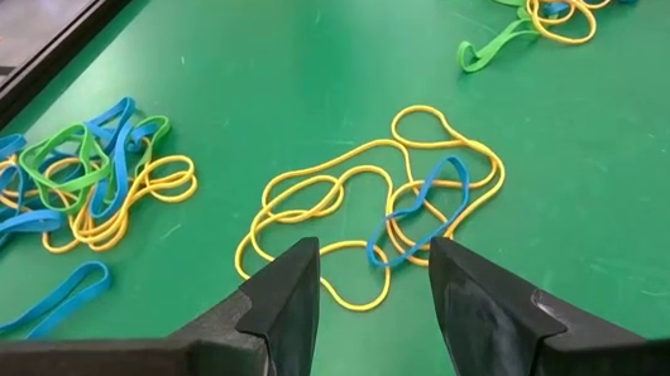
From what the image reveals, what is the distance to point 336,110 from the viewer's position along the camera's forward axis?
0.281m

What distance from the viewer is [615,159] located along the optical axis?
8.76 inches

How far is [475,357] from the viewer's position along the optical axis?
0.078m

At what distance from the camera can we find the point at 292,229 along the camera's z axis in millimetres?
230

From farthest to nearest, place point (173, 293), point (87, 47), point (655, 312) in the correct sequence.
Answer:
1. point (87, 47)
2. point (173, 293)
3. point (655, 312)

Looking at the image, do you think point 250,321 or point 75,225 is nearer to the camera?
point 250,321

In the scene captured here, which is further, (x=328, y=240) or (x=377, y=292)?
(x=328, y=240)

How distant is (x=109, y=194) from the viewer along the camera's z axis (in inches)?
10.03

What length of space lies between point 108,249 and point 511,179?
0.776ft

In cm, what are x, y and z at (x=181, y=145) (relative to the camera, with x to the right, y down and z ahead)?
(-10.7, -3.0, 28.5)

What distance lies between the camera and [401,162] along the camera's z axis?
24.5 centimetres

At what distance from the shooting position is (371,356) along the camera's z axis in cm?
18.2

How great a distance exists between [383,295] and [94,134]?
233 mm

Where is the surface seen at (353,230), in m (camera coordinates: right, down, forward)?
(0.010, 0.023, 0.223)

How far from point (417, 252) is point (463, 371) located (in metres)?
0.124

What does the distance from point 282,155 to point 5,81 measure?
269 millimetres

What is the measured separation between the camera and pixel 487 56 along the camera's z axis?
282mm

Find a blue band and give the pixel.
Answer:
[419,202]
